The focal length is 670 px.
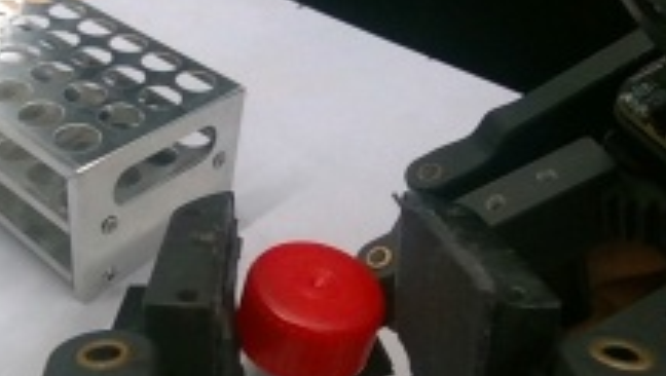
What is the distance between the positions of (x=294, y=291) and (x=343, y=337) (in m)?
0.01

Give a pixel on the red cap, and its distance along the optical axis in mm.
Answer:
[309, 315], 95 mm

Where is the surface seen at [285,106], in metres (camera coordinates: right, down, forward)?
(-0.033, -0.054, 0.452)

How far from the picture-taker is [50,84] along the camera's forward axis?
0.29m

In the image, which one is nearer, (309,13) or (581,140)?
(581,140)

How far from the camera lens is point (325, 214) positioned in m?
0.37

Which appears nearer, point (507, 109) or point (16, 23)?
point (507, 109)

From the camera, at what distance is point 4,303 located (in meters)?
0.28

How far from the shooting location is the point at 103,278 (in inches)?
11.41

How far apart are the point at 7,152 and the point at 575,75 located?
24.4cm

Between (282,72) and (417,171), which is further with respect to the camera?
(282,72)

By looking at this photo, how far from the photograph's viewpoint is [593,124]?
0.14 m

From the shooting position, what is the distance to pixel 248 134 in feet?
1.37

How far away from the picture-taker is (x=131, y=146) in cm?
26.6

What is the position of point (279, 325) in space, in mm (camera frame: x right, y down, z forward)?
(-8, 19, 93)

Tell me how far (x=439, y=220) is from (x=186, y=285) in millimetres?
38

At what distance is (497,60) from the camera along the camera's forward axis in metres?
1.13
